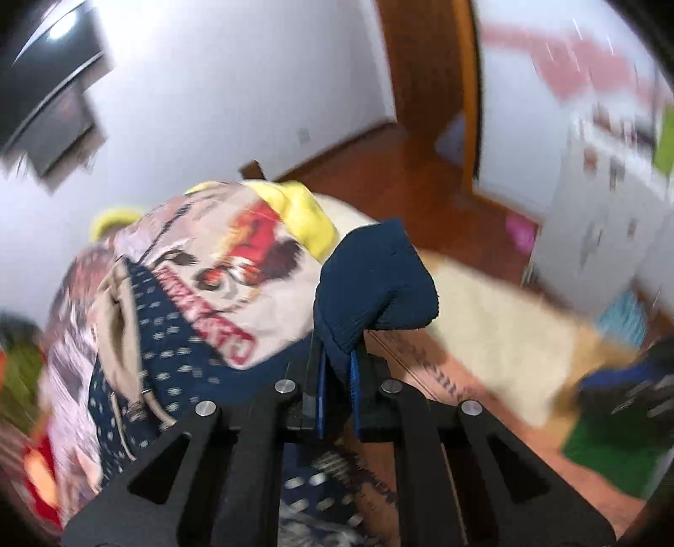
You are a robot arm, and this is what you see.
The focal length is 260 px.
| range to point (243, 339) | 0.25 metres |
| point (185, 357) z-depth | 0.22 metres |
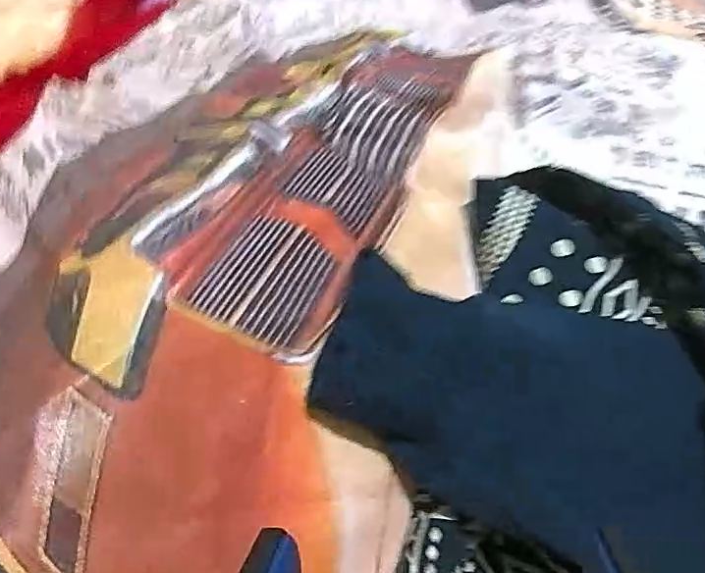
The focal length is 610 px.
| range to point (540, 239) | 0.26 metres |
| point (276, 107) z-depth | 0.25 metres |
